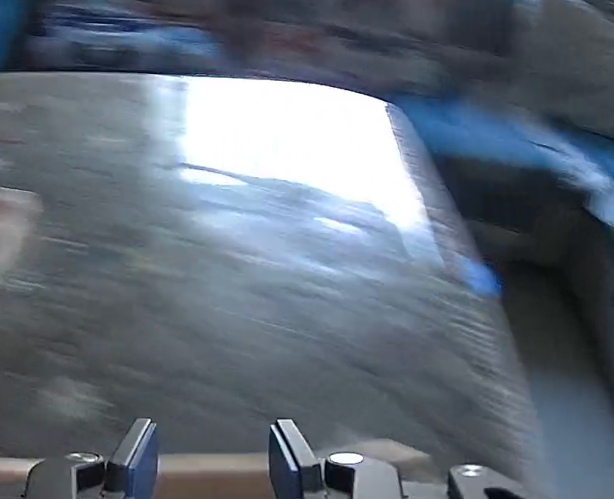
[INFO] grey quilted tabletop visible: Y
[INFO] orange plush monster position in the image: can't see any orange plush monster
